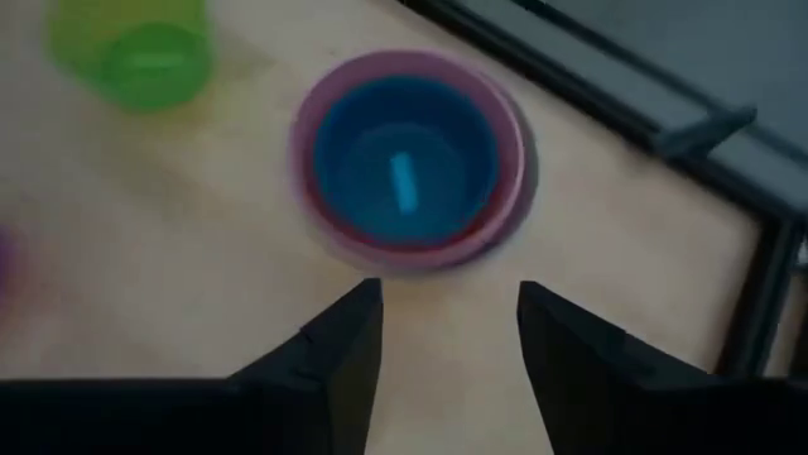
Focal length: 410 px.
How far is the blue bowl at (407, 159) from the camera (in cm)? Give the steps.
True size ≈ 12.4 cm
Opposite edges: (313, 158), (496, 164)
Size in pixels = √((496 − 313)² + (164 − 158)²) = 183 px
Distance = focal length × true size / size in pixels = 410 × 12.4 / 183 = 27.8 cm
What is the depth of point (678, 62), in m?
1.43
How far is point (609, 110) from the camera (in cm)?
38.4
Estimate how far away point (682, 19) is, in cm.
150.7
